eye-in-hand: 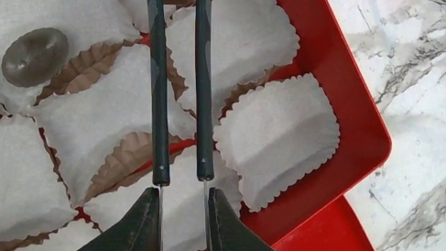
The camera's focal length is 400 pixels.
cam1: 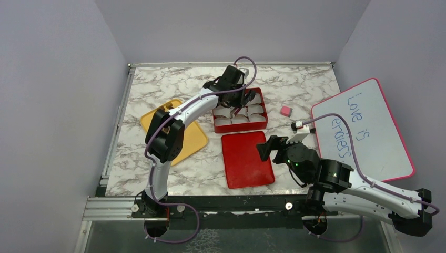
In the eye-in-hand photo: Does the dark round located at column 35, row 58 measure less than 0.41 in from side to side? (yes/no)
no
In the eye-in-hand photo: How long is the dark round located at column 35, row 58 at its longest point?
1.5 in or so.
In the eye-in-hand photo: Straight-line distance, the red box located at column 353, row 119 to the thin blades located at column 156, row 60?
My estimate is 5.8 in.
